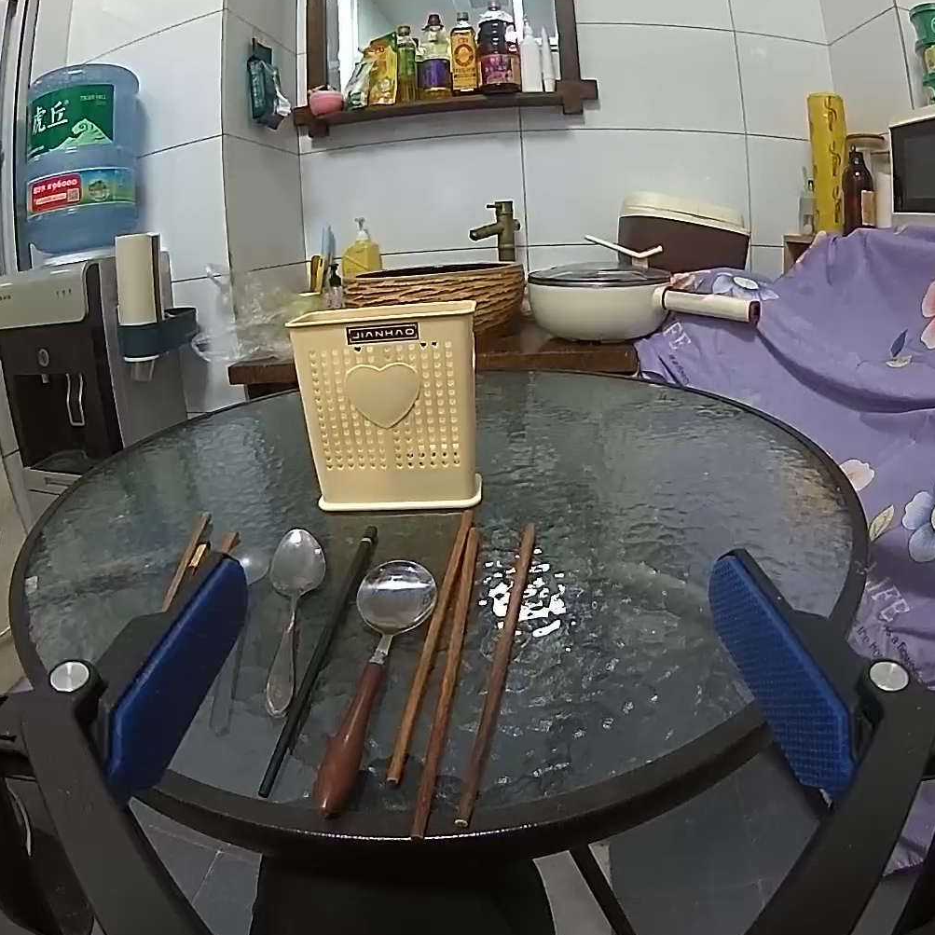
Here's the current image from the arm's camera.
Where along the depth axis is the black chopstick, counting from the camera? Answer in cm. Digits only.

27.1

Where along the depth axis is the cream holder, counting from the camera? Answer in cm. Digits only.

43.4

Where along the depth axis is the brown handle, counting from the camera? Answer in cm. Digits only.

21.3

Where along the depth axis is the steel spoon, counting from the camera? Answer in cm. Digits only.

34.5

How much is the width of the cream holder? Answer in cm. Digits only.

13.2

